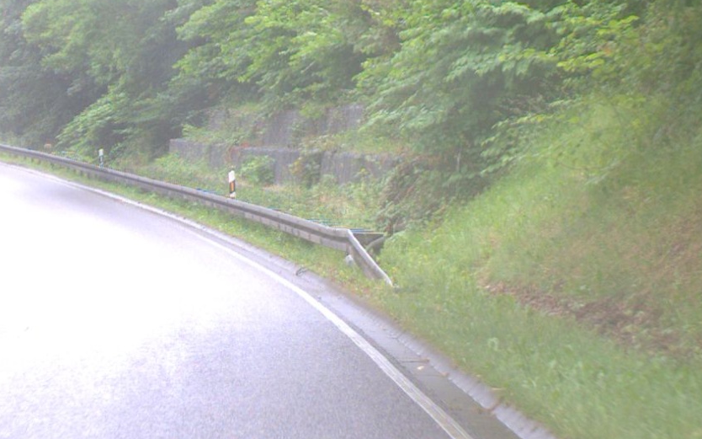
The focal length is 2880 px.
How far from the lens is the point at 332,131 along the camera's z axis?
6509cm

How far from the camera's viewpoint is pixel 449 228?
143 feet

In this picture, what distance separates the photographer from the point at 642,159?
3408 centimetres

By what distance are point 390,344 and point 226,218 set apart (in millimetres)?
40842

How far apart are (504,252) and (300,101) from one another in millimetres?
34606

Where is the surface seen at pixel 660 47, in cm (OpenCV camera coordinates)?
(375, -207, 3516)

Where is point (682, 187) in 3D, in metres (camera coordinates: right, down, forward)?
(3.69, -0.36, 32.30)

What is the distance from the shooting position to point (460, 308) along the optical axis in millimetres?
28820

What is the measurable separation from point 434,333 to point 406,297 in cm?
541

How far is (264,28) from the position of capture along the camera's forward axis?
73597mm

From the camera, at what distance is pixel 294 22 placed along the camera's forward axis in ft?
231

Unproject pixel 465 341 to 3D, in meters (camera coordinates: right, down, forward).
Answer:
(0.95, 1.01, 23.96)

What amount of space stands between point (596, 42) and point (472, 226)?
332cm

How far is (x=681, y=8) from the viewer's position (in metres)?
33.5

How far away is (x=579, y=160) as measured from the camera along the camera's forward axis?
3920 cm

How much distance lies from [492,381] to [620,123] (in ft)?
55.1

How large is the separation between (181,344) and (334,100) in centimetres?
4046

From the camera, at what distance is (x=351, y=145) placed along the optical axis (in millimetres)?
58399
